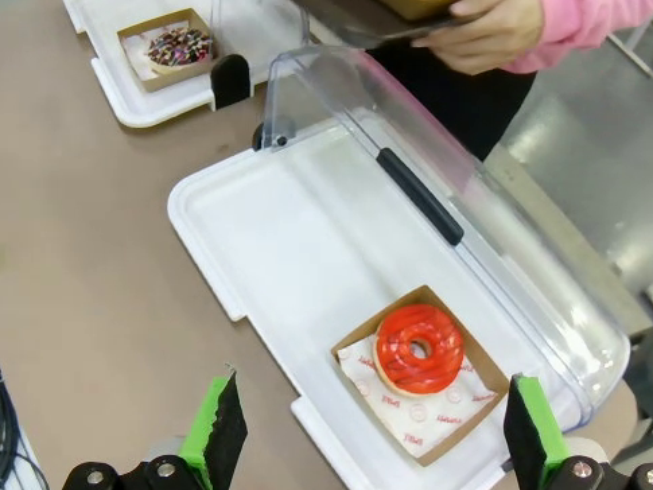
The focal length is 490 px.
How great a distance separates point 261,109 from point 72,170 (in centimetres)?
26.8

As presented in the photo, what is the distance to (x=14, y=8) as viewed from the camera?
2.411 feet

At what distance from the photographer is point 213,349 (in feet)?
1.567

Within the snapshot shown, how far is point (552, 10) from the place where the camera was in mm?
405

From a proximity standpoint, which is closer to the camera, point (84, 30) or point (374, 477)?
point (374, 477)

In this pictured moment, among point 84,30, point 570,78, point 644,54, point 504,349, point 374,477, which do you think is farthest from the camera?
point 644,54

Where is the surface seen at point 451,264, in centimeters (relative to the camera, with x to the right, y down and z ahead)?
(14.6, 2.3, 55.4)

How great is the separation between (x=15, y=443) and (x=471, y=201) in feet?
2.045

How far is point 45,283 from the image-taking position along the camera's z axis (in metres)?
0.487

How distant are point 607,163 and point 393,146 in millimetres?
2160

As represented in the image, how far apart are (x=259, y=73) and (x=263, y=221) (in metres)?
0.237

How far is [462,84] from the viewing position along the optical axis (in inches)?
31.24

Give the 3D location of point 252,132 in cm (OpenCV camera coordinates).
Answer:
(-9.8, -14.7, 62.5)

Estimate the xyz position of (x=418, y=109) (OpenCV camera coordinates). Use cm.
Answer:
(8.2, -12.4, 42.8)

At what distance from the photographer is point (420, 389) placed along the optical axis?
1.470ft

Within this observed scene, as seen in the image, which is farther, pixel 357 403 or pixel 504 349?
pixel 504 349

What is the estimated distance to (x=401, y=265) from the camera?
0.545 m

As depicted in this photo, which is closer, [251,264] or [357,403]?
[357,403]

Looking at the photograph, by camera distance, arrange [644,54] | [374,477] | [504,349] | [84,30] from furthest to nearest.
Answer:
[644,54], [84,30], [504,349], [374,477]

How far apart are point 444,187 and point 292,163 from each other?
270 mm

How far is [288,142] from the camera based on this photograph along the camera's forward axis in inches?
22.64

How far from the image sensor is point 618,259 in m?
1.789

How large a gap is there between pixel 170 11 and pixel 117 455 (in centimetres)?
67.1
